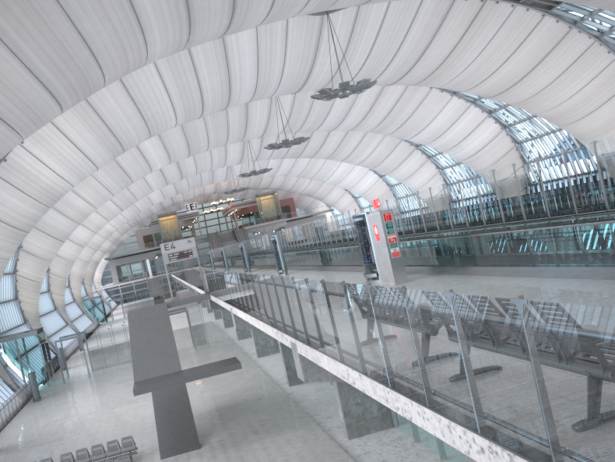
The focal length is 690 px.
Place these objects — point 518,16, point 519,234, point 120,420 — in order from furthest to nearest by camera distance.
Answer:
point 518,16, point 120,420, point 519,234

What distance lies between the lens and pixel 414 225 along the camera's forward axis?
72.8 ft

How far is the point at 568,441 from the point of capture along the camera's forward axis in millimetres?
3840

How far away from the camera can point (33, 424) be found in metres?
35.5

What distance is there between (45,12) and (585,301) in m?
20.4

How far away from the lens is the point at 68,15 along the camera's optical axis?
77.9 feet

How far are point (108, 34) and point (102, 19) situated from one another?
97 cm

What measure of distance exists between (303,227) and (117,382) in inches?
643

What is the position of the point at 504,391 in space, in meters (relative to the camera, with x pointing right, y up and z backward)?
(1.27, -1.03, -4.47)

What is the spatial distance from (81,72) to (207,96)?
1861cm

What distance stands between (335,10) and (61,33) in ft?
68.7

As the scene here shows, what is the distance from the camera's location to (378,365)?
23.3 ft

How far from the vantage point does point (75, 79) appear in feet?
88.4

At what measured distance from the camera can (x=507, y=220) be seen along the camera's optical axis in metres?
16.5

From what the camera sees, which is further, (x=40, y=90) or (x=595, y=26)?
(x=595, y=26)

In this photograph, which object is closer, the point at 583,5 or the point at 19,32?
the point at 19,32

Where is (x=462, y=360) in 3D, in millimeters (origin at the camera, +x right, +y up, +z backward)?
(1122, -939, -5025)

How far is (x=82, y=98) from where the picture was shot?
97.6 ft

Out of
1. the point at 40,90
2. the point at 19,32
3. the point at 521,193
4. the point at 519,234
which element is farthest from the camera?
the point at 40,90

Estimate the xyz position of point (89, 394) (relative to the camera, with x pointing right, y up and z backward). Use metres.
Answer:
(-13.07, -9.79, -41.02)

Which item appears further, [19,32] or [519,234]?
[19,32]

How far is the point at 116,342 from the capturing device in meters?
48.9

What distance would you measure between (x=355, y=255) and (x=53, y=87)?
13.3 m
